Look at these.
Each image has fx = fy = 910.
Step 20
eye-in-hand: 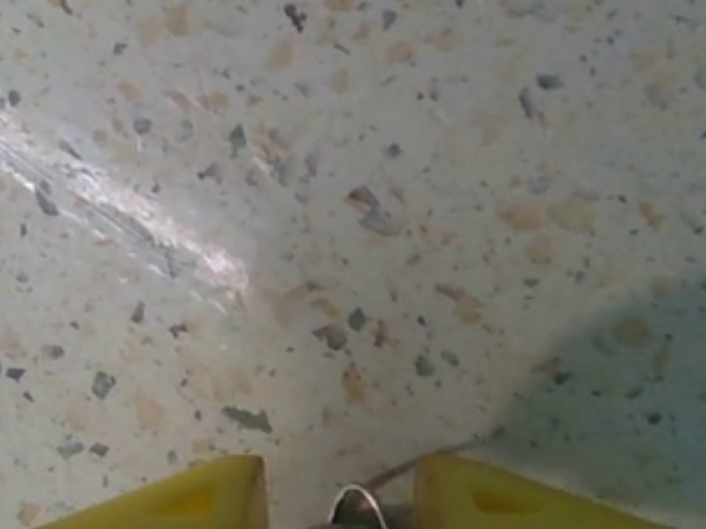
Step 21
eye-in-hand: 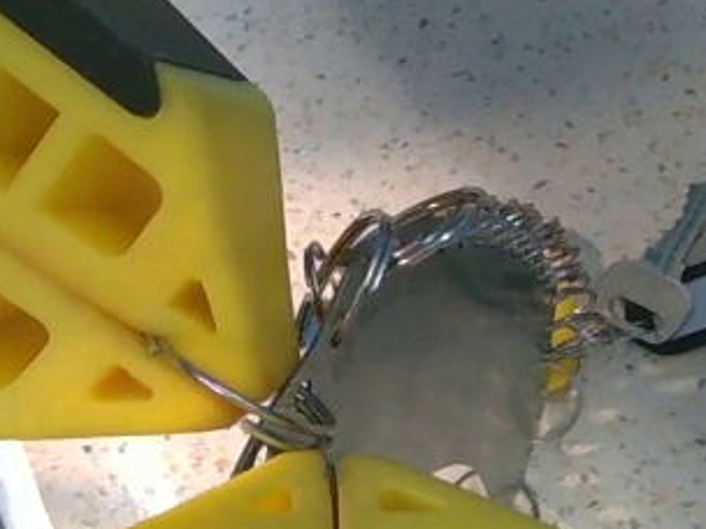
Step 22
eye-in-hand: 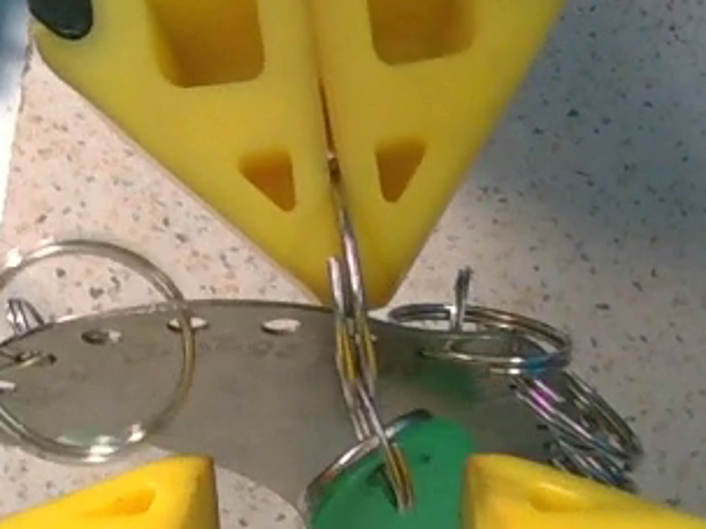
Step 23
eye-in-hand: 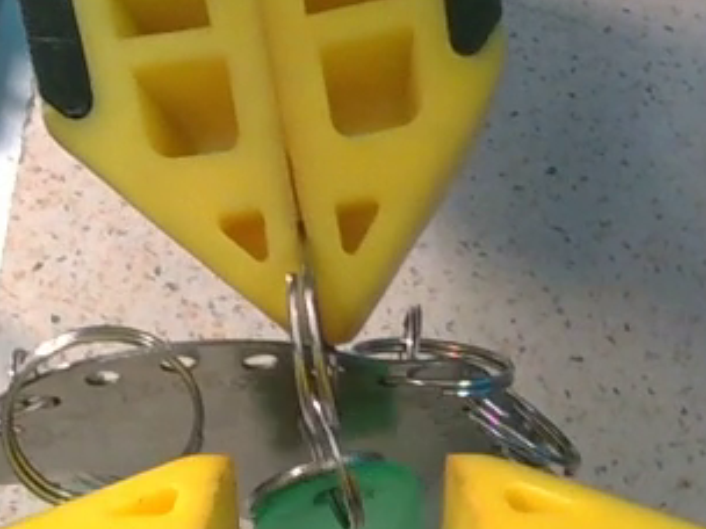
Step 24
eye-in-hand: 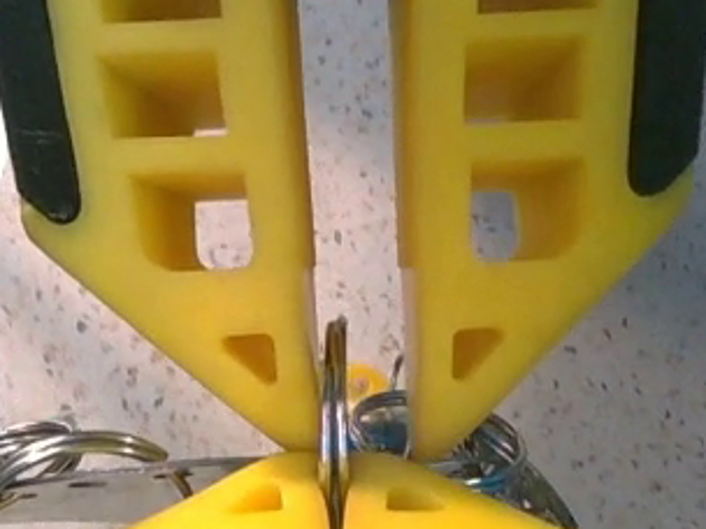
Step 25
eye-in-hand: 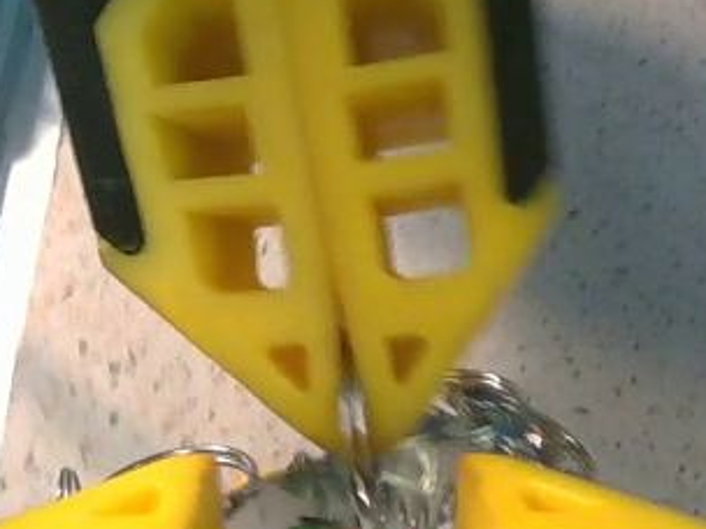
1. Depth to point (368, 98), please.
9.5 centimetres
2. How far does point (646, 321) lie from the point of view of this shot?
32.3 centimetres
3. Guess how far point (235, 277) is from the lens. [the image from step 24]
8.6 centimetres
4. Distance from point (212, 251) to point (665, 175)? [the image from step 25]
28.1 centimetres
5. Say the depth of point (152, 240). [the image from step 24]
8.7 centimetres
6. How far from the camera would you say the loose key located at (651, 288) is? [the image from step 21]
25.0 centimetres
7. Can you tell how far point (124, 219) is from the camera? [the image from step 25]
10.1 centimetres
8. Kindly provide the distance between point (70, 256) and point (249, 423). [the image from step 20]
2.8 centimetres
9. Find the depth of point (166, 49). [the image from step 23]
9.6 centimetres
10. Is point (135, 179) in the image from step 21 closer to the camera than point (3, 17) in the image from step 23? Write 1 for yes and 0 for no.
1
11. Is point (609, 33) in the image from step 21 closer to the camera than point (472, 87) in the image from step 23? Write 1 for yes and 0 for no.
0
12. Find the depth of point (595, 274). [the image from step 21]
26.7 centimetres
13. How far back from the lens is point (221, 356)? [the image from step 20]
10.3 centimetres
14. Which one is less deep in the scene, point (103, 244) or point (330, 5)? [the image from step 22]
point (330, 5)
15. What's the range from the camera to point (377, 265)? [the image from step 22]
8.8 centimetres
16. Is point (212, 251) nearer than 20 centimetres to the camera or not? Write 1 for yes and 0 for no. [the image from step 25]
1
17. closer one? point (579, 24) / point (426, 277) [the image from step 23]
point (426, 277)
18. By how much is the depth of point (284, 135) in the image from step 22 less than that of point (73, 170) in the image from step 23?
22.6 centimetres
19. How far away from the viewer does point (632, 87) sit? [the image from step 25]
36.3 centimetres
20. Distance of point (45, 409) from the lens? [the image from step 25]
28.9 centimetres
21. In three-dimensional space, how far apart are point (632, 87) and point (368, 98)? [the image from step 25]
29.5 centimetres
